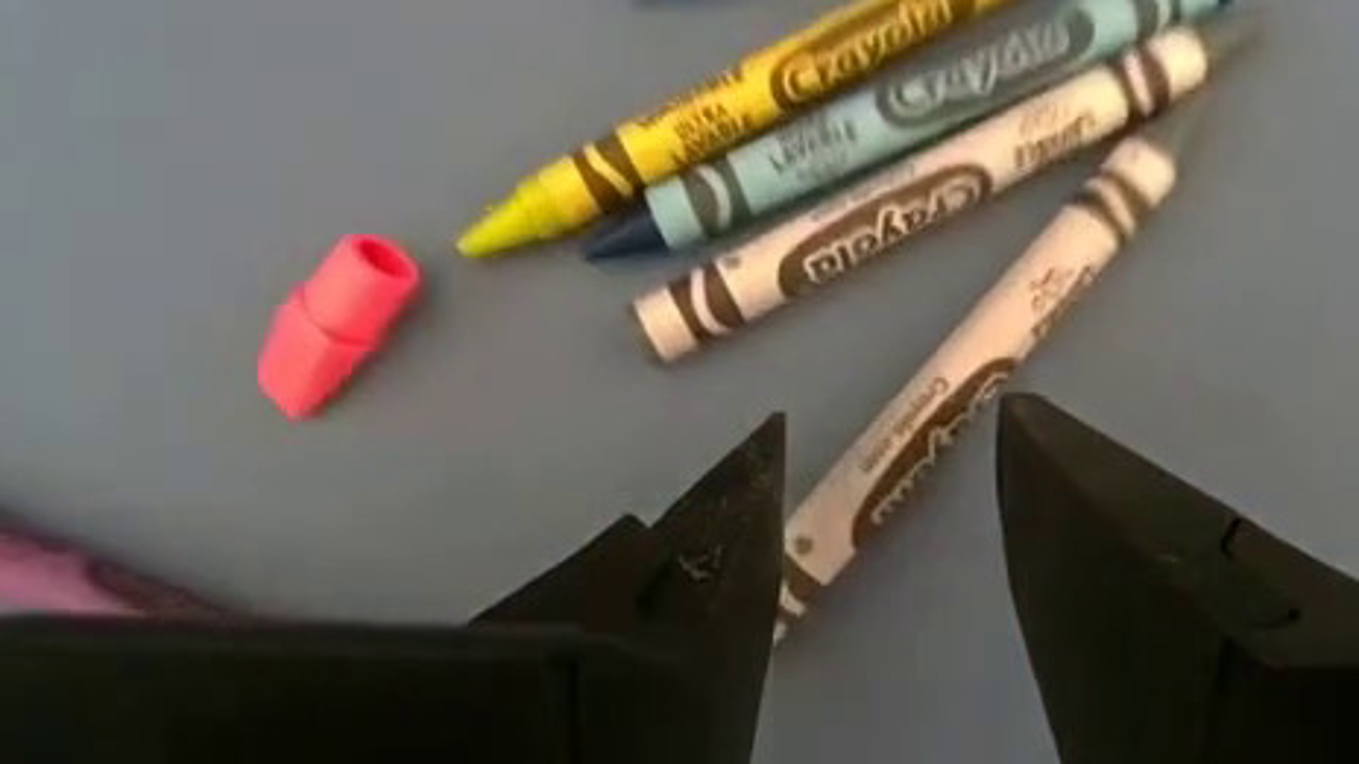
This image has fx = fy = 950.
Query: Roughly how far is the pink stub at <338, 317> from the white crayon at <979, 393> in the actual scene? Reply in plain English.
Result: It comes to 7.7 cm.
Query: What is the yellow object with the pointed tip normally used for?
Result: It is a crayon, normally used for drawing and colouring.
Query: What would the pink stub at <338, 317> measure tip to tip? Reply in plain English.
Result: It's about 2.4 cm long.
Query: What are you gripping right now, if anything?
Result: I don't seem to be gripping anything, as my jaws are open with a gap between them.
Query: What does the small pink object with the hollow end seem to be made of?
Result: It seems to be made of rubber.
